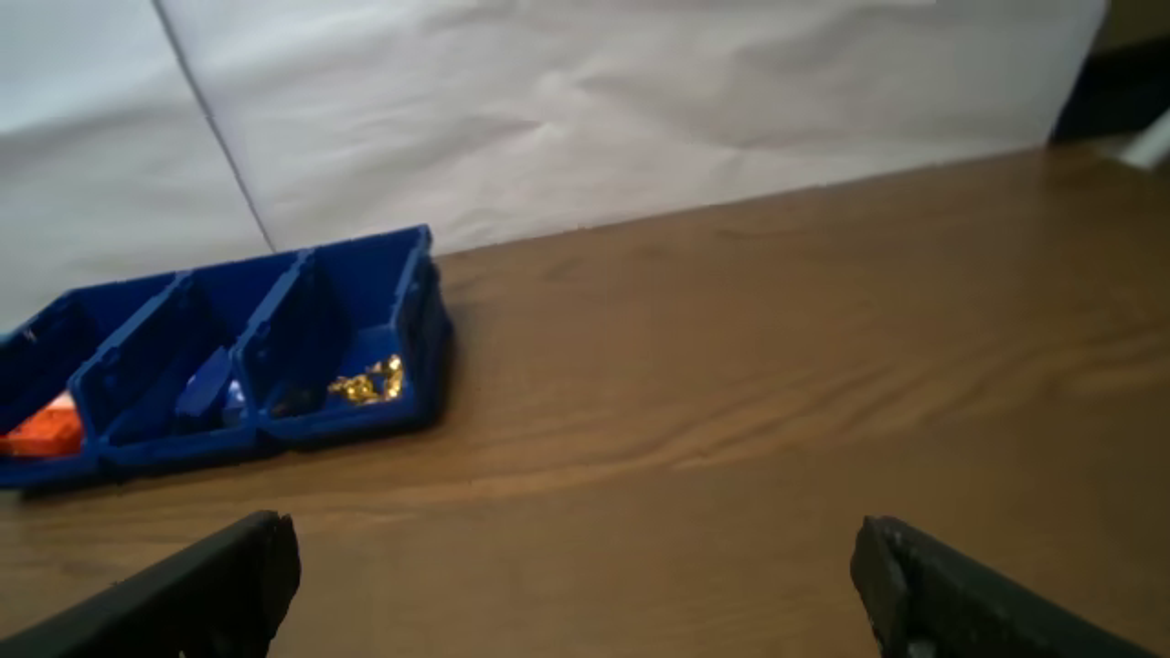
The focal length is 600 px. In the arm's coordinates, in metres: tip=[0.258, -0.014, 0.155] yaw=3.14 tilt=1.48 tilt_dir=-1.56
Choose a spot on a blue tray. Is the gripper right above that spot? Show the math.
Blue tray: pixel (430, 339)
Spot straight below the gripper: below the picture
Offset right in the picture ≈ -0.133 m
Offset up in the picture ≈ 0.274 m
Picture right, in the arm's axes = (cos(yaw), sin(yaw)) = (cos(3.14), sin(3.14)) = (-1.000, 0.002)
Picture up, in the arm's axes = (-sin(yaw), cos(yaw)) = (-0.002, -1.000)
Move = offset right · picture right + offset up · picture up = -0.133 · (-1.000, 0.002) + 0.274 · (-0.002, -1.000) = (0.132, -0.274) m
Goal = tip + move = (0.258, -0.014) + (0.132, -0.274) = (0.390, -0.288) m
Distance to move = √(0.132² + (-0.274)²) = 0.304 m
Lined up (within 0.02 m)? 0.304 ≥ 0.02, so no
